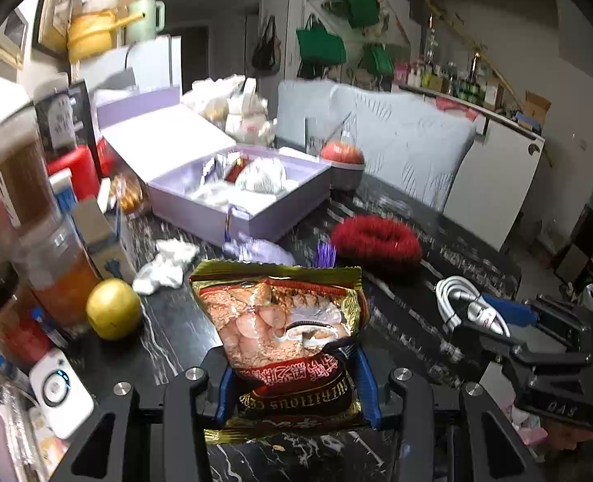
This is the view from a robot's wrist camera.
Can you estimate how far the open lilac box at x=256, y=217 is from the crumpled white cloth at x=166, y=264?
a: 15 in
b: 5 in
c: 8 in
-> b
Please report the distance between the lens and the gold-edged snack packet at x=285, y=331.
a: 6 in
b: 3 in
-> b
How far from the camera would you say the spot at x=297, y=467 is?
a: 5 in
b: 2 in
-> a
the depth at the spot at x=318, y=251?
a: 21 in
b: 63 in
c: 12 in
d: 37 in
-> c
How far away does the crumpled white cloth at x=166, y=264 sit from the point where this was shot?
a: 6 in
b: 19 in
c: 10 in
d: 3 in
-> c
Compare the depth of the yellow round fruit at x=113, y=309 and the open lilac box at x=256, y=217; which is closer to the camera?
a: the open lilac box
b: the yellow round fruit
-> b
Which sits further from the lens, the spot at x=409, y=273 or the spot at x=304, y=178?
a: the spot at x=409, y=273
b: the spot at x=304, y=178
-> b
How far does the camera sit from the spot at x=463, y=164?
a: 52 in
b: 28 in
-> a
